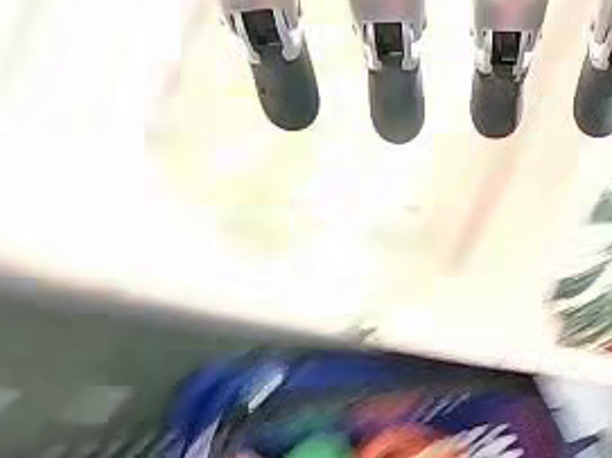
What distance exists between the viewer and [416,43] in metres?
0.16

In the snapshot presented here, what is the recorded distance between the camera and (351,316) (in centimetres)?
34.7

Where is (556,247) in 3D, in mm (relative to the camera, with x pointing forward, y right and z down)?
(443, 164, 11)

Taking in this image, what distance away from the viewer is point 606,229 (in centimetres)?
47.5

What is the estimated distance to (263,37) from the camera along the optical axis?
0.15 metres

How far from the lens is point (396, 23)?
0.15 meters

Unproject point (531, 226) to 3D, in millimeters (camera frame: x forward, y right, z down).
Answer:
(457, 151, -2)

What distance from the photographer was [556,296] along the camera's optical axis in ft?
1.50

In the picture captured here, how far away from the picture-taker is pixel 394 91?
176mm

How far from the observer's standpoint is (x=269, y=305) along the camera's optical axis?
31.9cm

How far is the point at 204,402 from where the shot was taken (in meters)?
0.38
